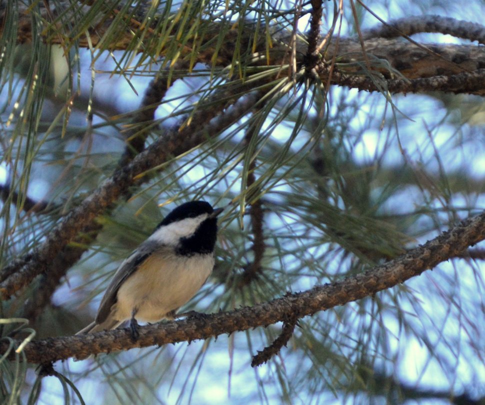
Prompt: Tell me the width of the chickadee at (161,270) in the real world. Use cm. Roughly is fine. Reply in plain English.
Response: 5 cm

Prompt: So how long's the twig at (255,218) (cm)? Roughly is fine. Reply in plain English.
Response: About 11 cm, I think.

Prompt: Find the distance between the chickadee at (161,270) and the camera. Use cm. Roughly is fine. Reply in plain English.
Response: 50 cm from the camera.

